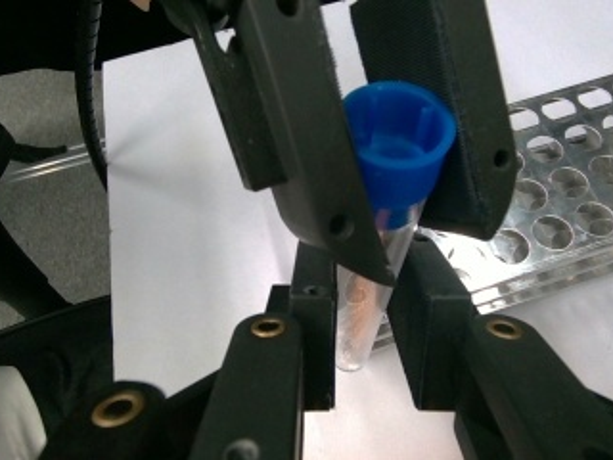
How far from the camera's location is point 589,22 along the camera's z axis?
372 millimetres

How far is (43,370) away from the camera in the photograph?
1.280ft

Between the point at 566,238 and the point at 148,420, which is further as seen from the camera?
the point at 566,238

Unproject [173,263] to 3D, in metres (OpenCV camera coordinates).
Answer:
(-0.096, 0.024, 0.306)

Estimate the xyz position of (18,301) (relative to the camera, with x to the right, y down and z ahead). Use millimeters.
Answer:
(-351, 88, 515)

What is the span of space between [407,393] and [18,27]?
1.381m

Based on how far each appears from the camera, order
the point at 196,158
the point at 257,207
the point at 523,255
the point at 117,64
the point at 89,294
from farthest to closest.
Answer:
the point at 89,294 > the point at 117,64 > the point at 196,158 > the point at 257,207 > the point at 523,255

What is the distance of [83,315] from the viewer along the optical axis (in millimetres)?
486

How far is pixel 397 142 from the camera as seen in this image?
0.053 meters

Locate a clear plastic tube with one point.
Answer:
(370,307)

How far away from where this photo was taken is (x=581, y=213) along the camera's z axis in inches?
8.10

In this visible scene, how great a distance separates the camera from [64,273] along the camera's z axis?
112.0cm

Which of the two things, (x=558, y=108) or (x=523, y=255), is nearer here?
(x=523, y=255)

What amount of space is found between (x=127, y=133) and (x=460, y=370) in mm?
372

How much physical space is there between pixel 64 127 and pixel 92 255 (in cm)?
51.3

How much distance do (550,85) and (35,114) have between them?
1581 mm

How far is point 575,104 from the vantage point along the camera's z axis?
23.8cm

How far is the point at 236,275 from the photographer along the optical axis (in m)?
0.295
